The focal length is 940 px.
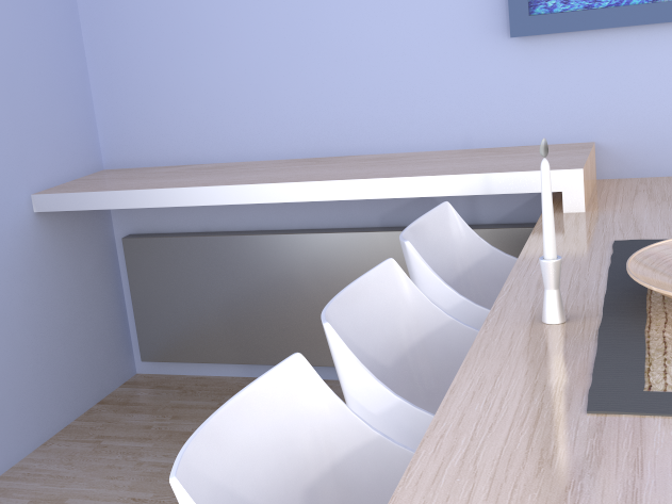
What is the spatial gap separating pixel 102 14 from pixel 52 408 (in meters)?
1.44

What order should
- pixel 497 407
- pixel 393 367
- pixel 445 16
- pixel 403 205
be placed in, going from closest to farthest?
pixel 497 407 → pixel 393 367 → pixel 445 16 → pixel 403 205

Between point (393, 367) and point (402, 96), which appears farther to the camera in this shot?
point (402, 96)

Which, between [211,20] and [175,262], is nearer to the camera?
[211,20]

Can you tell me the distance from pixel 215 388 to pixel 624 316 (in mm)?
2108

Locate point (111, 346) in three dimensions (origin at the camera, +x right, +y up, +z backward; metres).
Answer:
(-0.87, -0.37, -3.65)

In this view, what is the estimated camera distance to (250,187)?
2928 mm

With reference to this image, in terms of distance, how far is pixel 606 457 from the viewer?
4.13 feet

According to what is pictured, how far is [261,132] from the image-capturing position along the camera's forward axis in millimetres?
3368

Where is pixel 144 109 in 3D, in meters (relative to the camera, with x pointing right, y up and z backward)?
(-0.72, 0.53, -3.50)

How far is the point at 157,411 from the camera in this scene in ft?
11.2

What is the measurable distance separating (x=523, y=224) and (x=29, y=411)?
177cm

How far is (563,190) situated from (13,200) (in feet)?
5.82

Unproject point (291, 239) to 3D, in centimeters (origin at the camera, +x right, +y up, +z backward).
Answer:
(-16, 5, -335)

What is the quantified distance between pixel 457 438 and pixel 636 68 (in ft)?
6.28

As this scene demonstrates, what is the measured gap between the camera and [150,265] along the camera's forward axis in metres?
3.57

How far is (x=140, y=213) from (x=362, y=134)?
960 millimetres

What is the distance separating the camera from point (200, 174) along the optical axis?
10.6 feet

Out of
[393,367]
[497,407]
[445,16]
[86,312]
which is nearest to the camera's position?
[497,407]

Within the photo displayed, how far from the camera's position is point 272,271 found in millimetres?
3413

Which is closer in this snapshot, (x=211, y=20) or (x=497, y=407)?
(x=497, y=407)

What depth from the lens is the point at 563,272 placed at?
2.09 metres

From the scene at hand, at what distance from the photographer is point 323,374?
3550 millimetres
